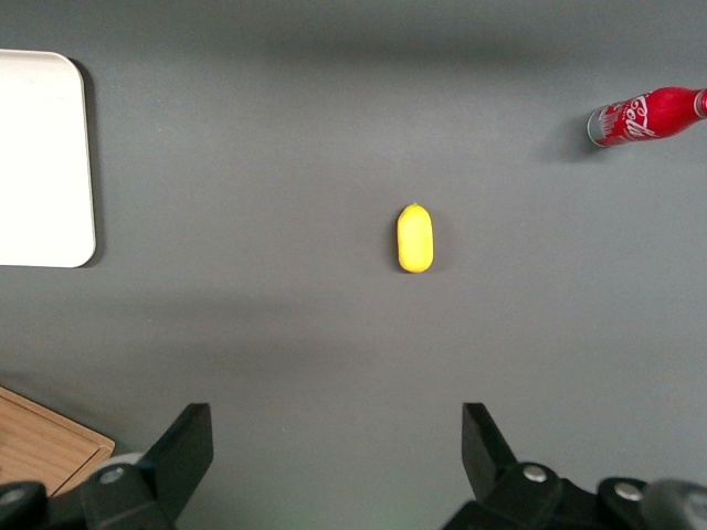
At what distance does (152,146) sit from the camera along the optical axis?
1.769 ft

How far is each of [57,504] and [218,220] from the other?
0.491 metres

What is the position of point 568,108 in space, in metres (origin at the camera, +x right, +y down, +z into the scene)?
(0.269, -0.202, 0.543)

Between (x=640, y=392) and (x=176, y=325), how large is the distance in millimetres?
676

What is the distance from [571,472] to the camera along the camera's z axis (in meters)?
0.644

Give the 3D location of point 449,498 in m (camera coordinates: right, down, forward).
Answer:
(0.138, 0.358, 0.648)

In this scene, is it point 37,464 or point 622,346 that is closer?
point 37,464

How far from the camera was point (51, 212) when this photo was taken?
551 millimetres

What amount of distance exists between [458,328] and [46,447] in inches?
22.45

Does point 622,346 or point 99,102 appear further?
point 622,346

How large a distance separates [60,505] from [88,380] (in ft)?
1.977

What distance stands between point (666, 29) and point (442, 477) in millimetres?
678

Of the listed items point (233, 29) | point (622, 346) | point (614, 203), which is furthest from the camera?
point (622, 346)

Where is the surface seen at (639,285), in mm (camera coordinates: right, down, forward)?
(392, 28, 590)

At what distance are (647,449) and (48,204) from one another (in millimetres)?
922

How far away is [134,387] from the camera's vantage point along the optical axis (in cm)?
60.1

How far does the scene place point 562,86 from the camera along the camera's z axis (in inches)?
21.17

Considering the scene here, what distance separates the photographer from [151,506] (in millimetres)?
79

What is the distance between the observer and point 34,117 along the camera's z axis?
52.8 cm

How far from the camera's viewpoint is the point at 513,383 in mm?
614

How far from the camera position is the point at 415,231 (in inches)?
20.43

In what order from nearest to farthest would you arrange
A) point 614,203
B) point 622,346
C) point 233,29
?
1. point 233,29
2. point 614,203
3. point 622,346

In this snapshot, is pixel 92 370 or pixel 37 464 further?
pixel 92 370
